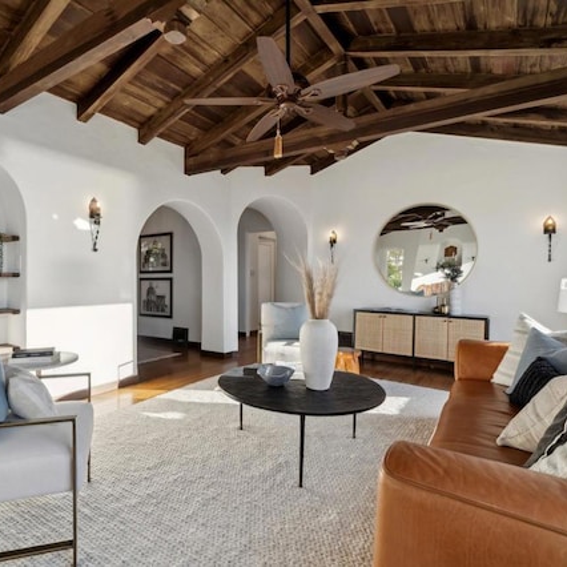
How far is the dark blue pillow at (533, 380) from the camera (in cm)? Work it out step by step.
Endpoints: (509, 404), (553, 365)
Physical size ~ 32.0 cm
Size in the image = sqrt((553 - 509)**2 + (404 - 365)**2) = 59 px
Focal length ~ 400 px
Distance from the camera = focal length * physical size / size in the image = 400 * 32.0 / 59 = 216.9 cm
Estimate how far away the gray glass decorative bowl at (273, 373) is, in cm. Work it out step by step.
Endpoints: (257, 369), (293, 374)
Physical size ~ 24.1 cm
Size in the image = sqrt((293 - 257)**2 + (374 - 369)**2) = 36 px
Distance from the camera = focal length * physical size / size in the image = 400 * 24.1 / 36 = 267.8 cm
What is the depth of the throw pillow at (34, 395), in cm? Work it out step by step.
Endpoints: (7, 399), (53, 399)
Physical size ~ 20.6 cm
Size in the image = 53 - 7 = 46 px
Distance from the camera = focal length * physical size / size in the image = 400 * 20.6 / 46 = 179.1 cm
